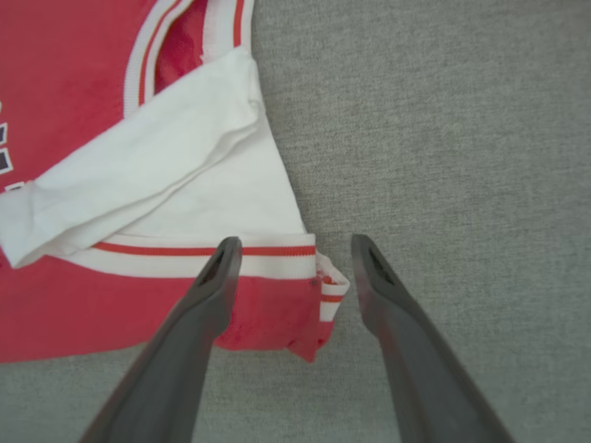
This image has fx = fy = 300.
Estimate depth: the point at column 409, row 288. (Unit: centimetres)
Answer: It's 12.6 centimetres away.
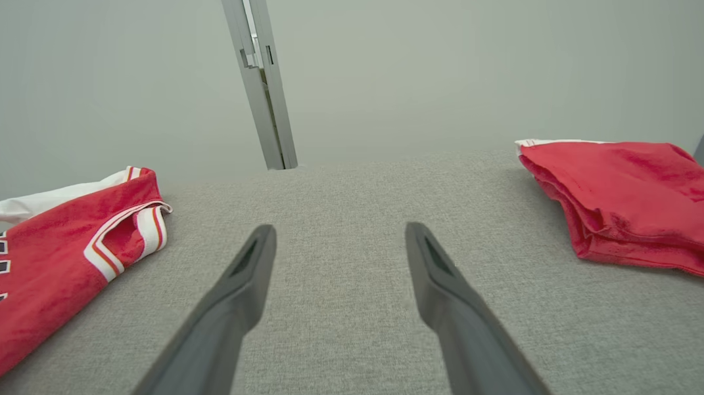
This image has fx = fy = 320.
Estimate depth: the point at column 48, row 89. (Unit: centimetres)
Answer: It's 66.1 centimetres away.
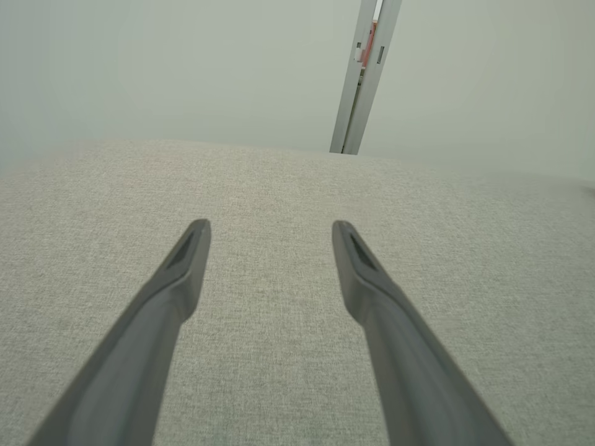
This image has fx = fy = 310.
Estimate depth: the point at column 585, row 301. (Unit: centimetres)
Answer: It's 27.8 centimetres away.
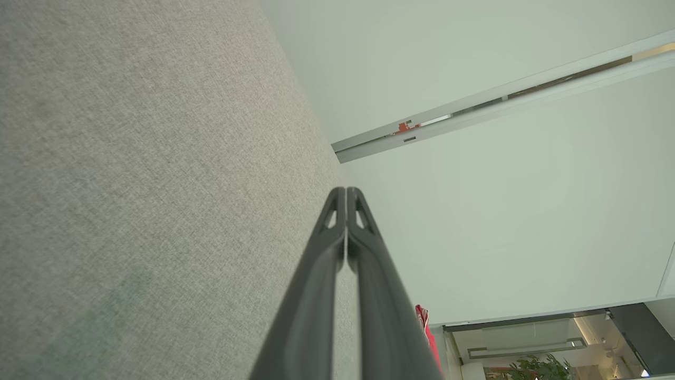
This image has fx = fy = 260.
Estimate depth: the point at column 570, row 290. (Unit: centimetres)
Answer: It's 97.3 centimetres away.
